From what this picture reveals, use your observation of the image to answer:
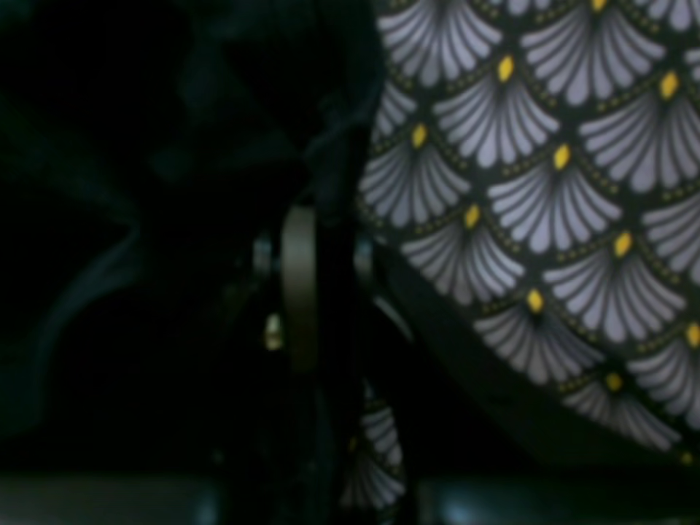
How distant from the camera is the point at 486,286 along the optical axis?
0.105 meters

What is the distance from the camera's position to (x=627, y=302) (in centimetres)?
10.1

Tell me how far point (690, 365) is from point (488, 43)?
9.3 centimetres

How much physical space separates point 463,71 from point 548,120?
0.078ft

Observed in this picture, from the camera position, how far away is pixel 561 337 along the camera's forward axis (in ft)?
0.340

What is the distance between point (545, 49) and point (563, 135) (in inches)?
0.80

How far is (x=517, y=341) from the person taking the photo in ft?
0.345

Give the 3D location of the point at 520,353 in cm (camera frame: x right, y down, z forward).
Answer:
(4.4, 2.3, 10.5)

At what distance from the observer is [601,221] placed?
0.328ft

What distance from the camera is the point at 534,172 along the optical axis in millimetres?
101

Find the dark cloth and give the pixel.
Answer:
[5, 218]

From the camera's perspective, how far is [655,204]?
3.87 inches

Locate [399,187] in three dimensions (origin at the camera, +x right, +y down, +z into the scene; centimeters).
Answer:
(1.3, -1.9, 10.5)

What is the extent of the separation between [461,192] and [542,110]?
1.04 inches

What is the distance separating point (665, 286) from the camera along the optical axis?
10.0 cm
